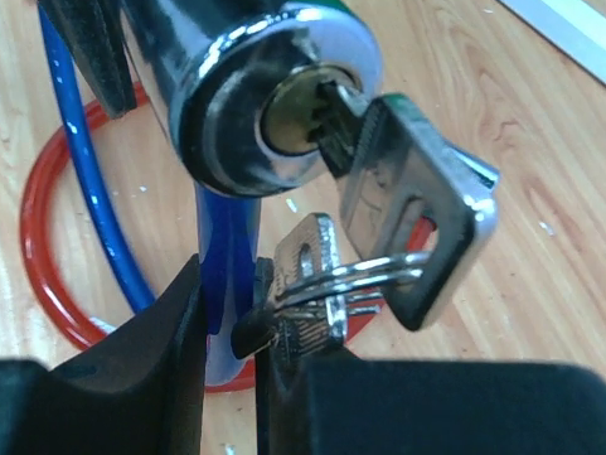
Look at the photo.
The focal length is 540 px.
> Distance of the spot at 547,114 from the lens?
I'd say 362 millimeters.
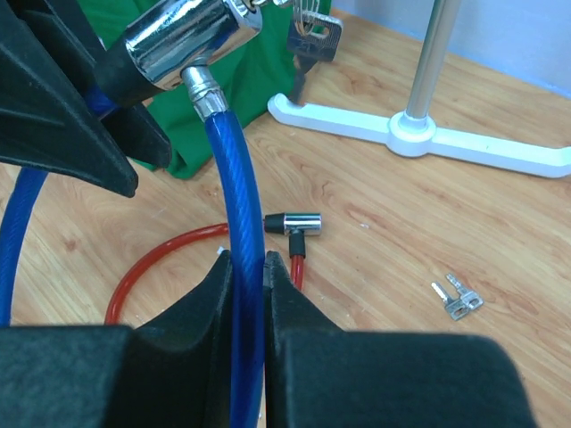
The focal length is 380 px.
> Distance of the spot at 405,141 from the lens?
I'd say 463 millimeters.
